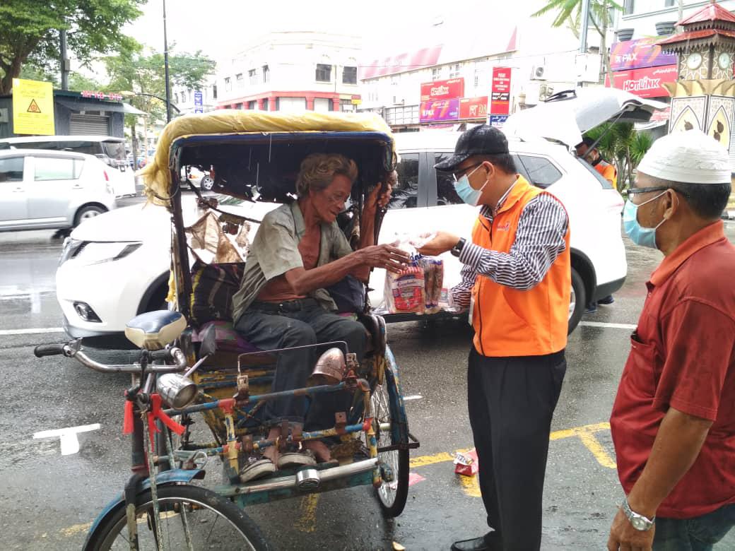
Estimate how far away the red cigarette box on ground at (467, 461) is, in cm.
365.6
